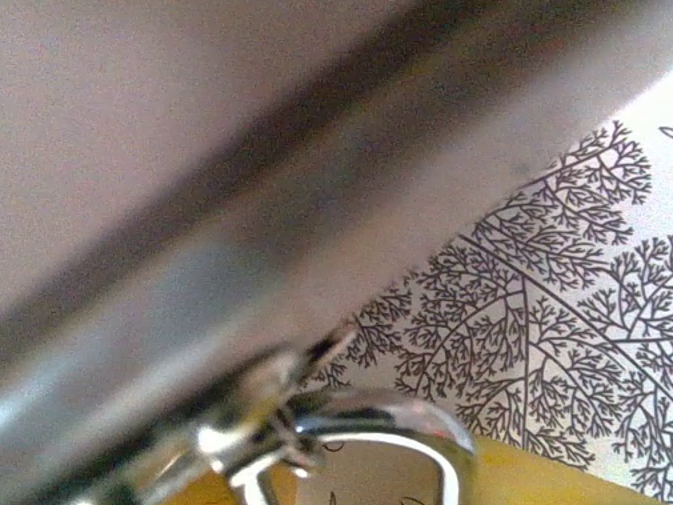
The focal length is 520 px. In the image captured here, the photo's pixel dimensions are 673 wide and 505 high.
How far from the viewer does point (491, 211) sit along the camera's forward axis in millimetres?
95

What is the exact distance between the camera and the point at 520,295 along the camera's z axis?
3.64 inches

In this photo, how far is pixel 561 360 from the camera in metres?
0.090

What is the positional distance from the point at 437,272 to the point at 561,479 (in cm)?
4.0

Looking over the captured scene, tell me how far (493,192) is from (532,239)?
0.038 ft

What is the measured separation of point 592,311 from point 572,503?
36mm

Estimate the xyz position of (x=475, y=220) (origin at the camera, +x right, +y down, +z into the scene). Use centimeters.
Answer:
(2.5, -0.6, 9.4)

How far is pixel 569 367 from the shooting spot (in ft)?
0.296

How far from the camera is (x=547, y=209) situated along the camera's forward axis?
93 mm

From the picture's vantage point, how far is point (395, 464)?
0.304 ft

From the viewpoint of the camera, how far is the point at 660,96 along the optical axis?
0.303 feet

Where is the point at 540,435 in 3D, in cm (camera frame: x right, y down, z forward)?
(3.7, 3.3, 9.0)

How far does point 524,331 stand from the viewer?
3.62 inches

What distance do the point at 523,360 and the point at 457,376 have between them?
12mm
